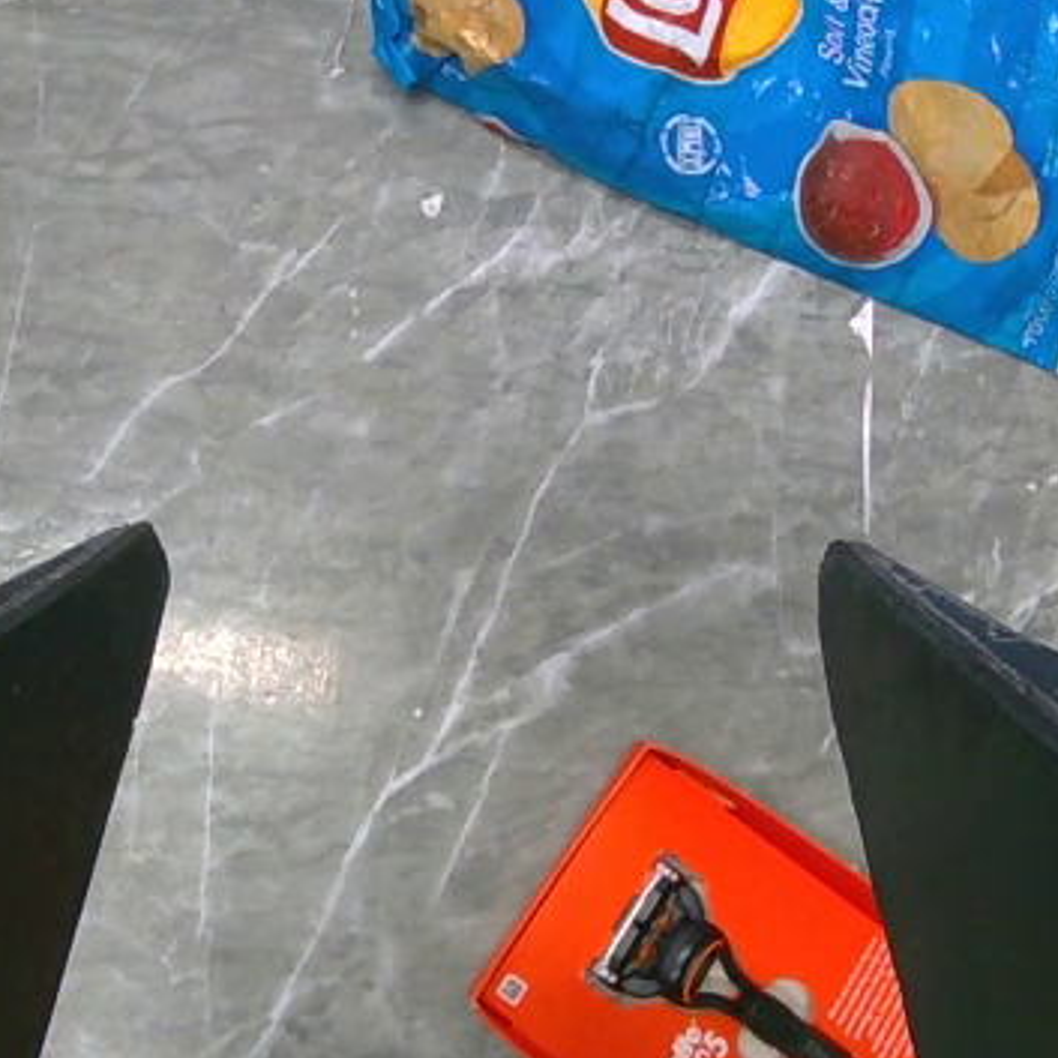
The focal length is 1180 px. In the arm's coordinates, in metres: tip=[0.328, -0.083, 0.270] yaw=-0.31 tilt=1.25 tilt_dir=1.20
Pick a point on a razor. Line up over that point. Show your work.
Razor: pixel (666, 954)
Going straight down, the gripper lands at: (357, 749)
Offset right in the picture: about 0.099 m
Offset up in the picture: about -0.060 m
Picture right, in the arm's axes = (cos(yaw), sin(yaw)) = (cos(-0.31), sin(-0.31)) = (0.952, -0.305)
Picture up, in the arm's axes = (-sin(yaw), cos(yaw)) = (0.305, 0.952)
Move = offset right * picture right + offset up * picture up = 0.099 * (0.952, -0.305) + (-0.060) * (0.305, 0.952) = (0.076, -0.087) m
Goal = tip + move = (0.328, -0.083) + (0.076, -0.087) = (0.404, -0.170) m
Distance to move = sqrt(0.076^2 + (-0.087)^2) = 0.116 m
Lined up to begin with (within 0.02 m)? 0.116 >= 0.02, so no
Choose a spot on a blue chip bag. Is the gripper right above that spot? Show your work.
Blue chip bag: pixel (759, 55)
Going straight down, the gripper lands at: (357, 749)
Offset right in the picture: about 0.133 m
Offset up in the picture: about 0.259 m
Picture right, in the arm's axes = (cos(yaw), sin(yaw)) = (cos(-0.31), sin(-0.31)) = (0.952, -0.305)
Picture up, in the arm's axes = (-sin(yaw), cos(yaw)) = (0.305, 0.952)
Move = offset right * picture right + offset up * picture up = 0.133 * (0.952, -0.305) + 0.259 * (0.305, 0.952) = (0.206, 0.206) m
Goal = tip + move = (0.328, -0.083) + (0.206, 0.206) = (0.534, 0.123) m
Distance to move = sqrt(0.206^2 + 0.206^2) = 0.291 m
Lined up (within 0.02 m)? 0.291 >= 0.02, so no
